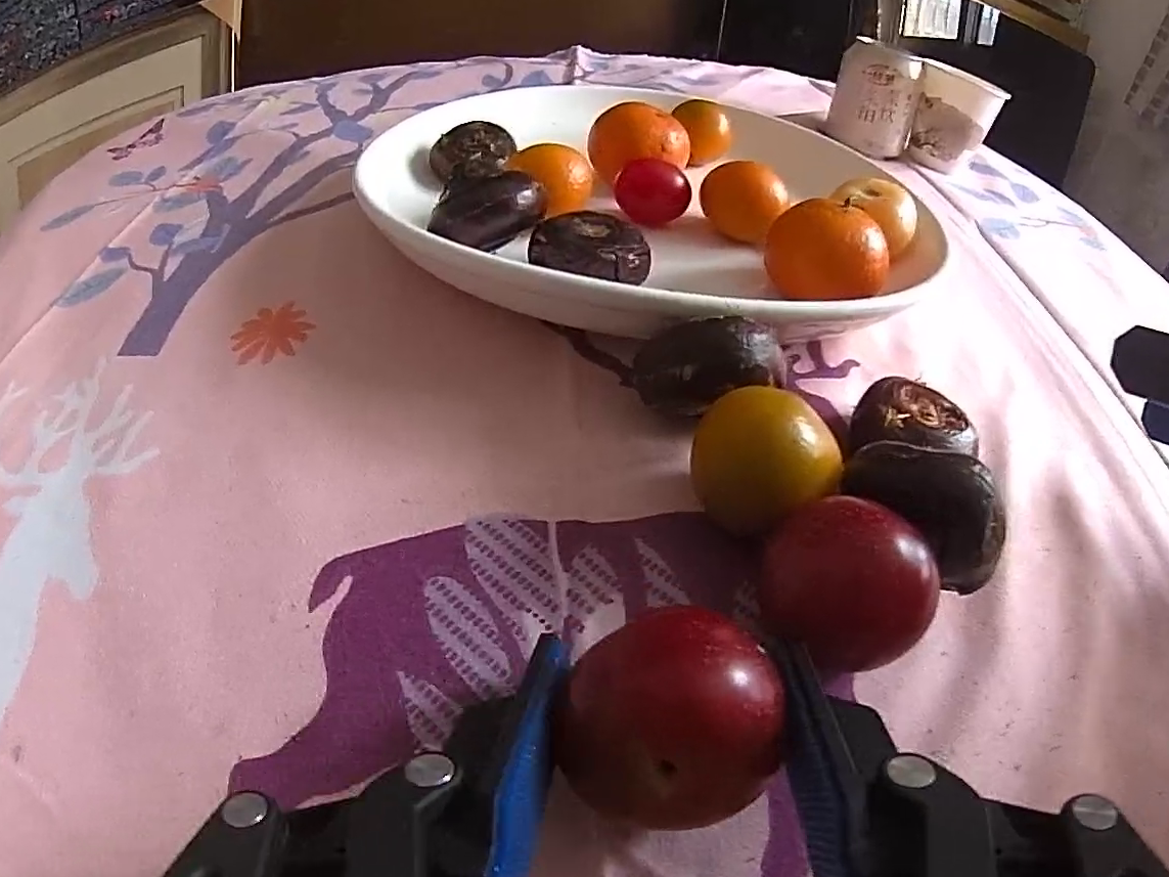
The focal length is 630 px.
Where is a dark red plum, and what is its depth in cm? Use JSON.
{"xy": [674, 717], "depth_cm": 8.9}
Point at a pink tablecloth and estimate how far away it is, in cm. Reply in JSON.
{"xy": [166, 540], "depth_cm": 12.8}
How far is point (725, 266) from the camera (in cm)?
23.5
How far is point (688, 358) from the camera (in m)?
0.153
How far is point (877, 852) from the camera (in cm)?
6.6
